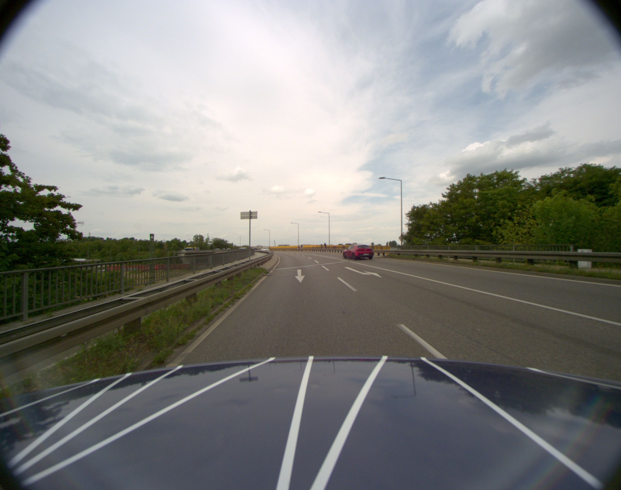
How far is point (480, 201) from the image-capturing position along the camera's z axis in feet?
75.6

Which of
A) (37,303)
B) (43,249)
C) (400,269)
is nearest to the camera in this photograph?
(37,303)

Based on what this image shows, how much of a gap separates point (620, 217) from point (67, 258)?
20.7 metres

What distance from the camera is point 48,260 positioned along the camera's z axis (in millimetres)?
6789

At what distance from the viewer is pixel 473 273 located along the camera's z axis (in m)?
8.73

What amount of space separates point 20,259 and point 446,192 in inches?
1292

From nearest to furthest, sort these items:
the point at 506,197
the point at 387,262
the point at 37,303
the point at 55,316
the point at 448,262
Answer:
the point at 55,316 < the point at 37,303 < the point at 448,262 < the point at 387,262 < the point at 506,197

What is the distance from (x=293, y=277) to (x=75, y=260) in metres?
8.65

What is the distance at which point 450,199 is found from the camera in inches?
922

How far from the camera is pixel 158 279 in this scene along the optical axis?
27.9ft

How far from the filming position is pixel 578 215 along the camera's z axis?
34.0ft

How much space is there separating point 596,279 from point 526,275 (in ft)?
4.99

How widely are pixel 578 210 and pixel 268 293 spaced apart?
15050 millimetres

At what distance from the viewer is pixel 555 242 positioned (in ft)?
34.2

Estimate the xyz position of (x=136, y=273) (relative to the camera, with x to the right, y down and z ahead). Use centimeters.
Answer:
(-594, 90, 742)

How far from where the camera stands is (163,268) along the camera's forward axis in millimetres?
8780

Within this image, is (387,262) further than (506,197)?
No

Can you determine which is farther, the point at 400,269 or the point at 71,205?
the point at 400,269

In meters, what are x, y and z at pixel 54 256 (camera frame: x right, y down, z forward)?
(-8.14, 0.28, 6.91)

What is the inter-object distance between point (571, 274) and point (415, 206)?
19.2 meters

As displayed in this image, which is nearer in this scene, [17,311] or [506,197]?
[17,311]

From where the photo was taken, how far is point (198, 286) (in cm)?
539

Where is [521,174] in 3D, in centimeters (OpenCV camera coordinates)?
(2127, -743, 2206)
